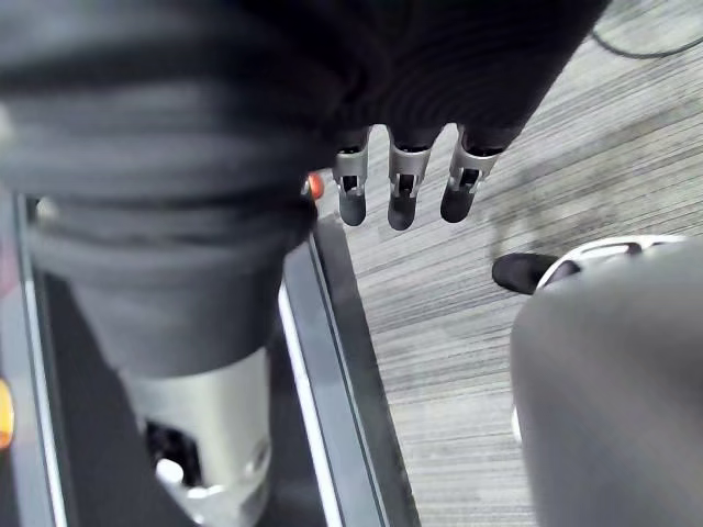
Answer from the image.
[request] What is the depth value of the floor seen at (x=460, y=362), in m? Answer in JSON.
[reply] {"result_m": 0.618}
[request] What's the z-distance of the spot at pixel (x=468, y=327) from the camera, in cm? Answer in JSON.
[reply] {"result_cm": 61.2}
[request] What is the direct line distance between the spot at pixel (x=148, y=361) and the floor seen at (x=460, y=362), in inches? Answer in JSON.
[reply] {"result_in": 24.7}
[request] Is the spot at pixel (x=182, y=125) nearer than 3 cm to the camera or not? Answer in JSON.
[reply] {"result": false}
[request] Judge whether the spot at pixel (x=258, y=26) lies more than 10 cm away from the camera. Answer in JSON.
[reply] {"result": false}
